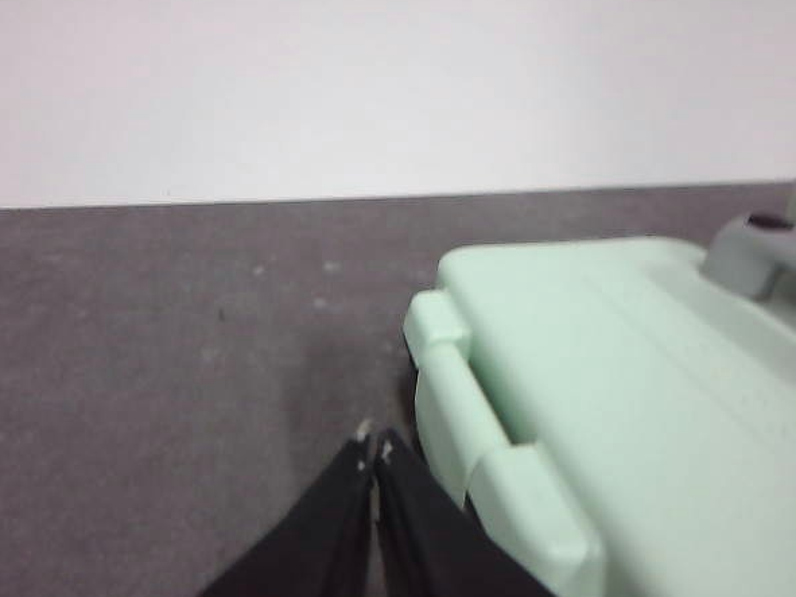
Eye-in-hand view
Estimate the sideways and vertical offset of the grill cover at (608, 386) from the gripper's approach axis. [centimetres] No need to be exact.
9 cm right and 4 cm down
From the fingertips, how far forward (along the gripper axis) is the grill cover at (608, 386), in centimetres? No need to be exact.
10 cm
